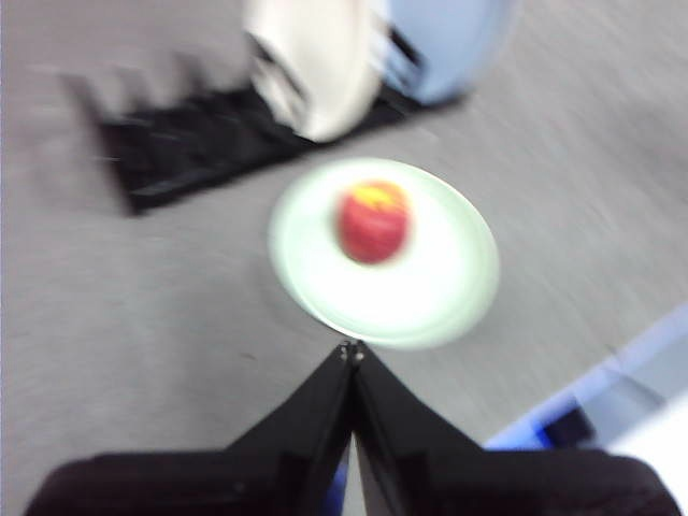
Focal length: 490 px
Q1. How much distance lies between pixel <182, 378> and pixel <455, 273>, point to point?
1. 13.5 cm
2. 94.1 cm
3. 25.8 cm
4. 49.2 cm
A1. 3

Q2. the depth at pixel <409, 20>?
1. 25.7 cm
2. 55.5 cm
3. 119.5 cm
A2. 2

Q3. Compared with pixel <455, 273>, is pixel <381, 460> farther from the camera?
1. Yes
2. No
A3. 2

Q4. Would you say pixel <182, 378> lies more than 17 cm from where the camera is?
1. No
2. Yes
A4. 2

